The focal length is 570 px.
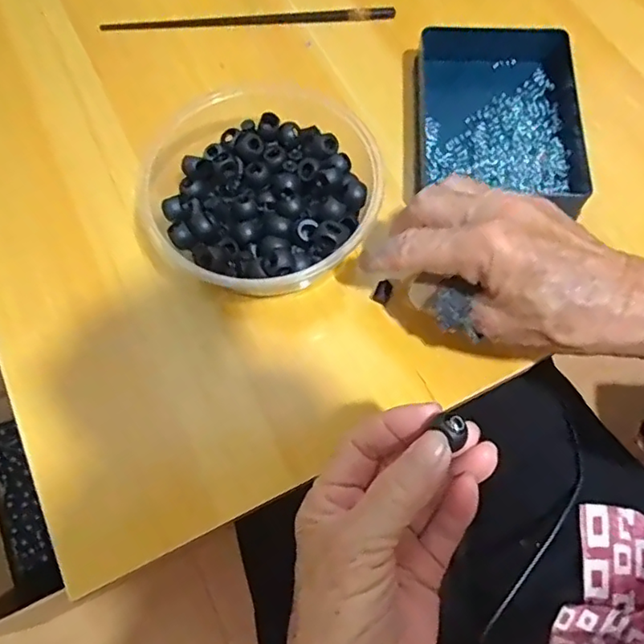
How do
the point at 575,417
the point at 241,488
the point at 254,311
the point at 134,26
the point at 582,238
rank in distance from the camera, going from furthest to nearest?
1. the point at 134,26
2. the point at 575,417
3. the point at 254,311
4. the point at 241,488
5. the point at 582,238

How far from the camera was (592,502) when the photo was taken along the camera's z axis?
36.9cm

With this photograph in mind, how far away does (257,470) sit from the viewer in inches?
12.97

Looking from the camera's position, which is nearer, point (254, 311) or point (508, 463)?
point (254, 311)

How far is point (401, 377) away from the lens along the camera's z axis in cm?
34.9

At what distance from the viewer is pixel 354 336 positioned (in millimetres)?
359

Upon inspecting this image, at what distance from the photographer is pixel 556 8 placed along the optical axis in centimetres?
46.0

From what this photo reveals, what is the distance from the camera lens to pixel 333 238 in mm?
321

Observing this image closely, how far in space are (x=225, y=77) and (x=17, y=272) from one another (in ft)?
0.70

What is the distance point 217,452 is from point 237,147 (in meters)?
0.20

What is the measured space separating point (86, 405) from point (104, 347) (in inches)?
1.54

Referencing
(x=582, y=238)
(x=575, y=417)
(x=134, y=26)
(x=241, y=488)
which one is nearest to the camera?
(x=582, y=238)

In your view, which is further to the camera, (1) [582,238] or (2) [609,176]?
(2) [609,176]

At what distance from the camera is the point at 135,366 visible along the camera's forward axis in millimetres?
355

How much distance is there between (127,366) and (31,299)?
0.08 metres

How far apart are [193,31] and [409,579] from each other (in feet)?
1.40

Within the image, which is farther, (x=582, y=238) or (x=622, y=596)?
(x=622, y=596)

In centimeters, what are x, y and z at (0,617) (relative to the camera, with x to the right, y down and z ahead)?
(-30.9, 28.3, 54.4)

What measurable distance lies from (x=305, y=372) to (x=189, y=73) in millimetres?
262

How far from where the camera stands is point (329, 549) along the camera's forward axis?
0.23m

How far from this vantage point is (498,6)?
0.47 m

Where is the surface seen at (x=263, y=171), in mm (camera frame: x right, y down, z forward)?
(-39, -100, 376)

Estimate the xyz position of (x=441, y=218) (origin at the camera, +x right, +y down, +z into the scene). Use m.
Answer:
(0.063, -0.055, 0.299)
